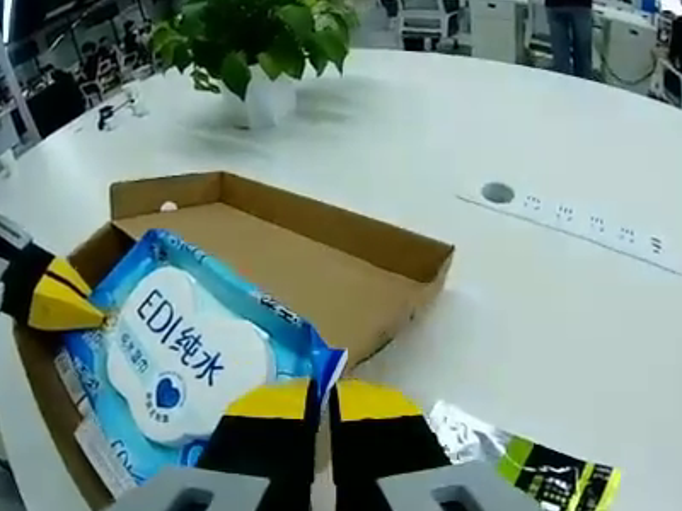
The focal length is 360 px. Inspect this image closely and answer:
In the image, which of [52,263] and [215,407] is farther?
[52,263]

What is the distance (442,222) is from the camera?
37.7 cm

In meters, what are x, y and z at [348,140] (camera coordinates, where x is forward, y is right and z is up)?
(0.541, 0.013, 0.179)

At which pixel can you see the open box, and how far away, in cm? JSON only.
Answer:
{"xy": [287, 254], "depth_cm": 32.7}

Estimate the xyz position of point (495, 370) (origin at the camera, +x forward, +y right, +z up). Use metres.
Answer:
(0.249, 0.118, -0.090)

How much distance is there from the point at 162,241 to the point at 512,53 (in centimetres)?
301.4

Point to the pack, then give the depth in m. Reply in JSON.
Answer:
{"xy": [184, 346], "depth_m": 0.154}

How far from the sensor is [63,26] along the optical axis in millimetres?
3785

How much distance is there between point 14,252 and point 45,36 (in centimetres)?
691.4

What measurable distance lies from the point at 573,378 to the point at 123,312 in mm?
315

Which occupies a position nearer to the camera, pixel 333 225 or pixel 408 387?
pixel 408 387

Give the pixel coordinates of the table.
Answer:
(629, 312)

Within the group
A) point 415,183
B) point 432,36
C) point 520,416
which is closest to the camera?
point 520,416

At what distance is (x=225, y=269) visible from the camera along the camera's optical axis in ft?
0.558

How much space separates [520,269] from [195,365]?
289 mm

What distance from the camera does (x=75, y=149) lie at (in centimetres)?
83.6

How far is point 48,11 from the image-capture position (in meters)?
3.422

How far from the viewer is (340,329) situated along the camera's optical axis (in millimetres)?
226

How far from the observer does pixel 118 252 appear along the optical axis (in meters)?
0.329

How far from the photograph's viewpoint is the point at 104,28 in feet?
14.092
